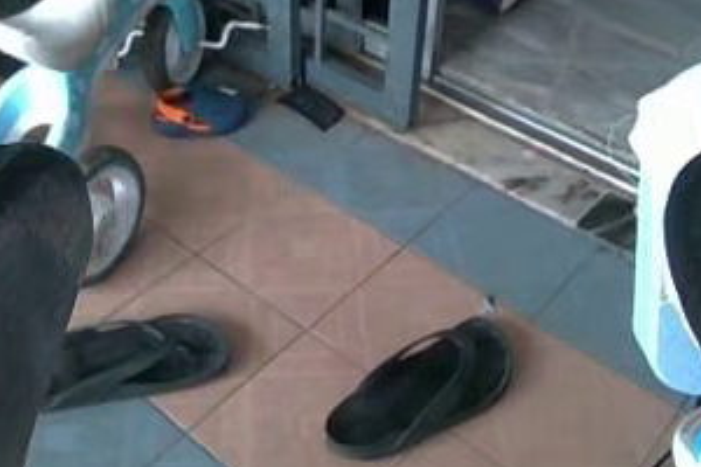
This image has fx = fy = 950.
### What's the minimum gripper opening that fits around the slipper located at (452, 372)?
roughly 9.3 centimetres

